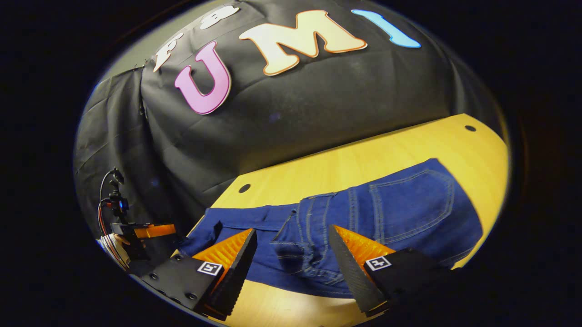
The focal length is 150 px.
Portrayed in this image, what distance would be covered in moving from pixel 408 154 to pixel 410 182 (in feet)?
0.621

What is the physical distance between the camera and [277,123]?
18.08 inches

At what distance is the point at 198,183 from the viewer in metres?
0.736

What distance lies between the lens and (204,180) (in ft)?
2.346

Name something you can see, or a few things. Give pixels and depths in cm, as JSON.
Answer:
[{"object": "waist", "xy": [313, 213], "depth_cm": 22.3}, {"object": "back pocket", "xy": [409, 204], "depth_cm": 14.4}]

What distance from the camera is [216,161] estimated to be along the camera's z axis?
0.611 m

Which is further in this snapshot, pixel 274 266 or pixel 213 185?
pixel 213 185

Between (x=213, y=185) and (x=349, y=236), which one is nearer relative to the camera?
(x=349, y=236)

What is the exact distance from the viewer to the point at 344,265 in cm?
8.0

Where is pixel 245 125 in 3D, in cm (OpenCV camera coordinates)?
(-16.3, -16.9, 47.8)

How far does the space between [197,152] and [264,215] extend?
522mm

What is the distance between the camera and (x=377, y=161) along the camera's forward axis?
348 millimetres

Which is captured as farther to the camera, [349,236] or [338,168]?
[338,168]

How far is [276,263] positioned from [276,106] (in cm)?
46.2

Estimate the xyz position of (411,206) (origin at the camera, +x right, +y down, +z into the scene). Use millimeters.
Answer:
(162, 60, 139)

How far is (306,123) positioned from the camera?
0.446 metres

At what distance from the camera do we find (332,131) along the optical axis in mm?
449

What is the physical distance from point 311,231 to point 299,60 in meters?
0.482
